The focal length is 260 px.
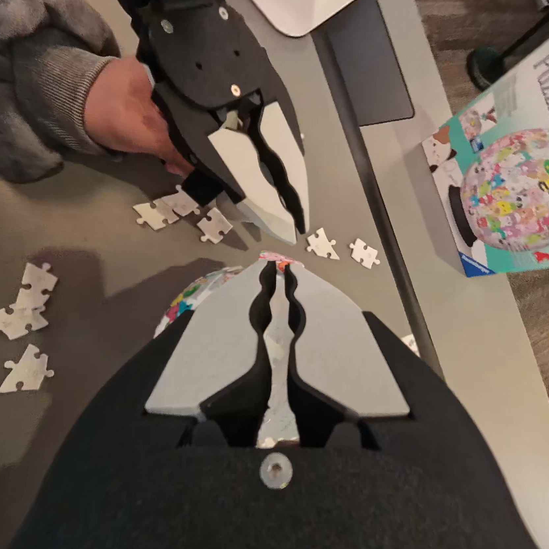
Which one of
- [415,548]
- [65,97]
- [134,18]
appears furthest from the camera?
[65,97]

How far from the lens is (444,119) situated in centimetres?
37.6

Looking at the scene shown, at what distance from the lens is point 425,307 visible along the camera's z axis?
0.326 meters

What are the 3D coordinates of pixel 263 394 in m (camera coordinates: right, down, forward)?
(-0.003, 0.036, 0.076)

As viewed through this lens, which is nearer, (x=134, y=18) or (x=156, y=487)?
(x=156, y=487)

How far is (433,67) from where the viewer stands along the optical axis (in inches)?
15.14

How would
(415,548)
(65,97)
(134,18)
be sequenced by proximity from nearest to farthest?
1. (415,548)
2. (134,18)
3. (65,97)

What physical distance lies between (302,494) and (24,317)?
278 mm

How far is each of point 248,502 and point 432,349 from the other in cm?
34.8

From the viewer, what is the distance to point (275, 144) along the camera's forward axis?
190 mm

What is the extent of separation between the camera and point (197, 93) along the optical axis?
6.05 inches

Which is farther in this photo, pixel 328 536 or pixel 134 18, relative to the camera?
pixel 134 18

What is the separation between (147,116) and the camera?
0.179 m

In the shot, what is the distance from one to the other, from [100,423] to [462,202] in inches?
15.86

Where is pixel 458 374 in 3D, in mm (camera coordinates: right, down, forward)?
(234, 128, 324)

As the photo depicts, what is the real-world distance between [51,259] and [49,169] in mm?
76

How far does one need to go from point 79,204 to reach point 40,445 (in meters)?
0.207

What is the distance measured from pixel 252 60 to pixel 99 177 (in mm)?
176

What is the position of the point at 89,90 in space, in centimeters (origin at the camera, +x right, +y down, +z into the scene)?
(-12.3, -12.2, 18.7)

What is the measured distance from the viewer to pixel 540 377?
1.167 feet

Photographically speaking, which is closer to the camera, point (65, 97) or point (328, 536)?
point (328, 536)

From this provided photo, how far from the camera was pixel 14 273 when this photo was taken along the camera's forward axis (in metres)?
0.228

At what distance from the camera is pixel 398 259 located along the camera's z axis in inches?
12.85
